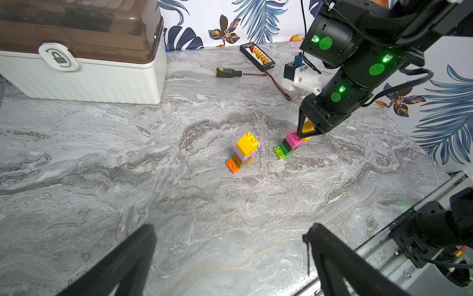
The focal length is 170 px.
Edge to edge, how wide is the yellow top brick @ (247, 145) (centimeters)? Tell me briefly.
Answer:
It's about 4.0 cm across.
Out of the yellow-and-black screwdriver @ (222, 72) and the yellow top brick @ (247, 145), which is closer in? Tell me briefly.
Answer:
The yellow top brick, I think.
